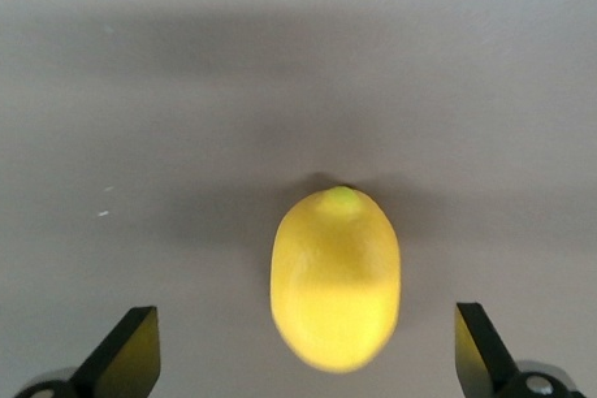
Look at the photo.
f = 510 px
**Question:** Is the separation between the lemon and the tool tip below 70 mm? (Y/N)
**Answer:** Y

